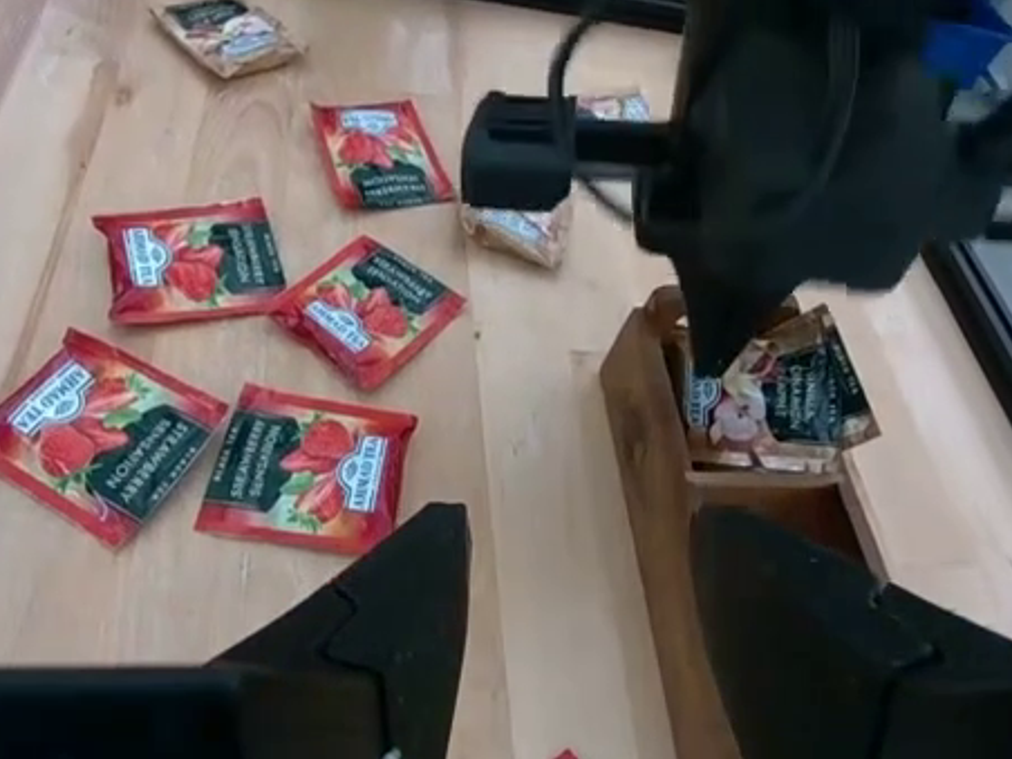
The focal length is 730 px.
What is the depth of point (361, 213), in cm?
37.6
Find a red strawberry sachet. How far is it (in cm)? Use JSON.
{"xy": [195, 265], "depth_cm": 32.4}
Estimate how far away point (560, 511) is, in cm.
30.7
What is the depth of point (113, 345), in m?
0.290
